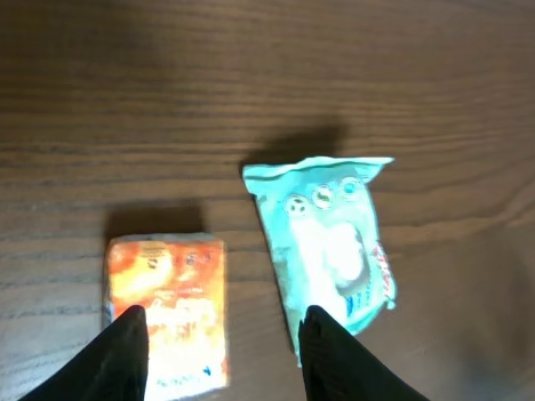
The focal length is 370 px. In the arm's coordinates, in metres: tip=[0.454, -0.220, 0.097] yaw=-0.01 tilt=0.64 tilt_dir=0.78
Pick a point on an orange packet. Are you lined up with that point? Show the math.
Orange packet: pixel (167, 312)
Going straight down, the gripper lands at: (142, 271)
Gap right in the picture ~ 0.011 m
Gap up in the picture ~ -0.019 m
Picture right, in the arm's axes = (cos(yaw), sin(yaw)) = (cos(-0.01), sin(-0.01)) = (1.000, -0.010)
Picture up, in the arm's axes = (-sin(yaw), cos(yaw)) = (0.010, 1.000)
Move = gap right * picture right + gap up * picture up = 0.011 * (1.000, -0.010) + (-0.019) * (0.010, 1.000) = (0.011, -0.019) m
Target = tip + move = (0.454, -0.220) + (0.011, -0.019) = (0.465, -0.239) m
Length of the move = sqrt(0.011**2 + (-0.019)**2) = 0.022 m
Lined up (within 0.02 m)? 0.022 >= 0.02, so no
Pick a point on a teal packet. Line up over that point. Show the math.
Teal packet: pixel (327, 251)
Going straight down, the gripper lands at: (142, 271)
Gap right in the picture ~ 0.099 m
Gap up in the picture ~ 0.002 m
Picture right, in the arm's axes = (cos(yaw), sin(yaw)) = (cos(-0.01), sin(-0.01)) = (1.000, -0.010)
Picture up, in the arm's axes = (-sin(yaw), cos(yaw)) = (0.010, 1.000)
Move = gap right * picture right + gap up * picture up = 0.099 * (1.000, -0.010) + 0.002 * (0.010, 1.000) = (0.099, 0.001) m
Target = tip + move = (0.454, -0.220) + (0.099, 0.001) = (0.553, -0.219) m
Length of the move = sqrt(0.099**2 + 0.001**2) = 0.099 m
Already lined up (within 0.02 m)? 0.099 >= 0.02, so no
